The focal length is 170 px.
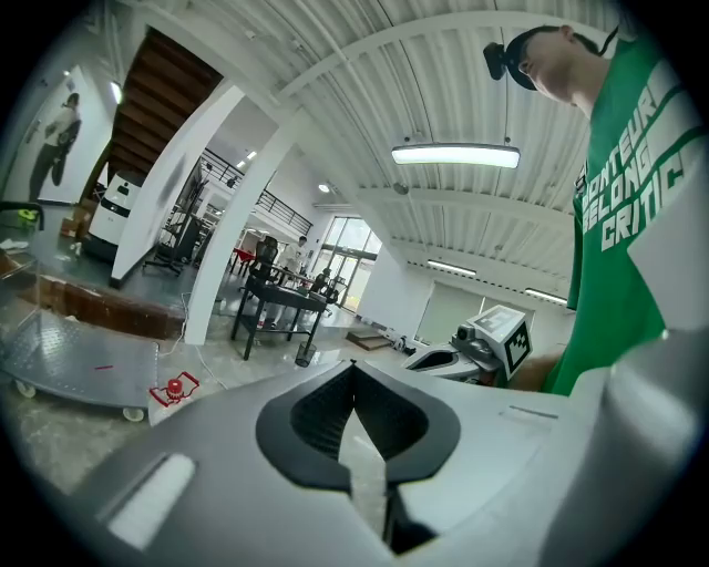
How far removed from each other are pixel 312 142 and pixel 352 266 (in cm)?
418.3

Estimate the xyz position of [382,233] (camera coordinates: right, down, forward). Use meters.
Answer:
(0.688, -1.157, 3.887)

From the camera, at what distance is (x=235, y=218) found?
136.8 cm

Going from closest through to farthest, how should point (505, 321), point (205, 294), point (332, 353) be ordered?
point (505, 321)
point (205, 294)
point (332, 353)

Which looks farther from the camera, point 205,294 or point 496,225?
point 496,225

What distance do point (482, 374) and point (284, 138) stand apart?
2.33 meters

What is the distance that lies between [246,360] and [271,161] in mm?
2154

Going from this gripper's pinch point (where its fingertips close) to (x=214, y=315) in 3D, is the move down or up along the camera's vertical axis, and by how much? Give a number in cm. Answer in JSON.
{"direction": "down", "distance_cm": 33.1}

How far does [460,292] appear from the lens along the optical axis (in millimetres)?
4472

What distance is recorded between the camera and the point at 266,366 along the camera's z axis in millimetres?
1619

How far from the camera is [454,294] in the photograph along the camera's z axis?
4542 mm

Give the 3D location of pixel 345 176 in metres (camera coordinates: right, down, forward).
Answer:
(-0.139, -1.647, 2.380)

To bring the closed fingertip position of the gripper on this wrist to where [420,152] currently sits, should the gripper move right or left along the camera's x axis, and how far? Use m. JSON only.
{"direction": "right", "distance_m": 0.612}

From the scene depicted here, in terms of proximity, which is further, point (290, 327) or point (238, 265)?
point (238, 265)

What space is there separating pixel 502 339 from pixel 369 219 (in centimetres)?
340.0

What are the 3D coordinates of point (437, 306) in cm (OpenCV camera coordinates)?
(249.7, 74.9, 471.2)

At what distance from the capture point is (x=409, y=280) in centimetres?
500.7

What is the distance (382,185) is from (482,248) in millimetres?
2362

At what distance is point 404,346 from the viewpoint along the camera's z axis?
4677 millimetres

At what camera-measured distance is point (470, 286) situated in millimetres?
4339

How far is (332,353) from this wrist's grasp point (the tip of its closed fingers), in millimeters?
2979

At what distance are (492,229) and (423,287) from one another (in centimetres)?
274.5

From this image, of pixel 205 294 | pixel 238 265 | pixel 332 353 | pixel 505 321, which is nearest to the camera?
pixel 505 321

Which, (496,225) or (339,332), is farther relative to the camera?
(339,332)

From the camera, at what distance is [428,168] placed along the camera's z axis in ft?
5.80

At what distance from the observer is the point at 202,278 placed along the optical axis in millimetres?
1256

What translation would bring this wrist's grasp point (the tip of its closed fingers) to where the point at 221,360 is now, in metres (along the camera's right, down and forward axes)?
(-1.314, 0.727, 1.194)
